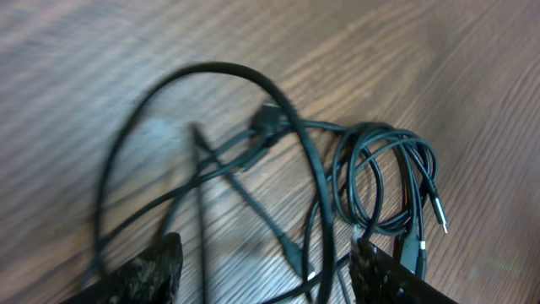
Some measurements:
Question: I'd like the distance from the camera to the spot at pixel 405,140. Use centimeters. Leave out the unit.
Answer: 22.3

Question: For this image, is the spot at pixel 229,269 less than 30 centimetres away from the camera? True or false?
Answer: true

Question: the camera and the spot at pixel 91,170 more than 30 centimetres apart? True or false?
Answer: false

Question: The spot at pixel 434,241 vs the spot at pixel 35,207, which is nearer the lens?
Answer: spot at pixel 35,207

